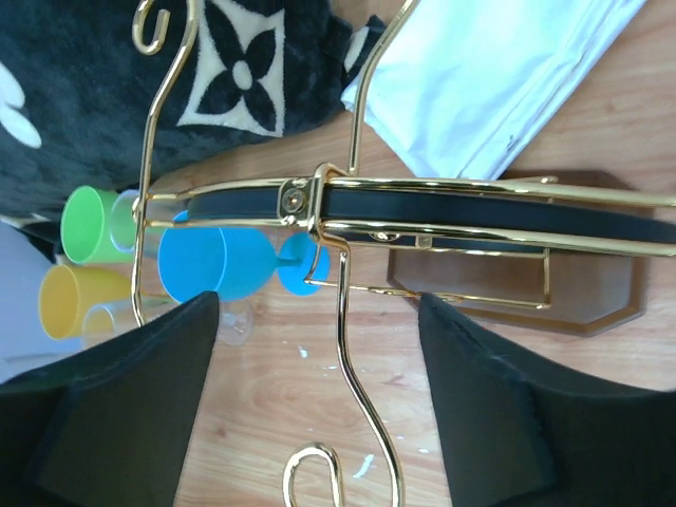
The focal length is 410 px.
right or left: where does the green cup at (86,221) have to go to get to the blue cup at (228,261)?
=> right
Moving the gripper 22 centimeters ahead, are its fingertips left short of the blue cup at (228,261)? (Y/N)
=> N
